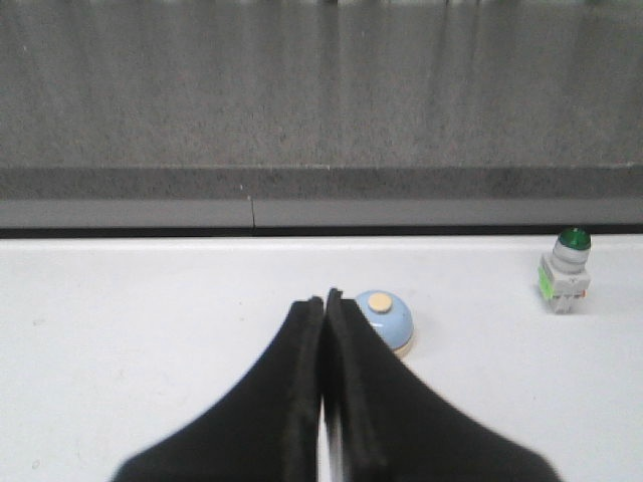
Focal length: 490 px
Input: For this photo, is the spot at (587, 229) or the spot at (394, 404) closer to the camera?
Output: spot at (394, 404)
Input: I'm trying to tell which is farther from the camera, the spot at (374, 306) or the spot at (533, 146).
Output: spot at (533, 146)
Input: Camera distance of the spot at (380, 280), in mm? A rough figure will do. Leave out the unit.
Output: 491
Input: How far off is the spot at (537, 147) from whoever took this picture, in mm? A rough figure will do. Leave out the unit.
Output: 508
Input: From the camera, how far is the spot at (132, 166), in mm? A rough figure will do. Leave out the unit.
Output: 479
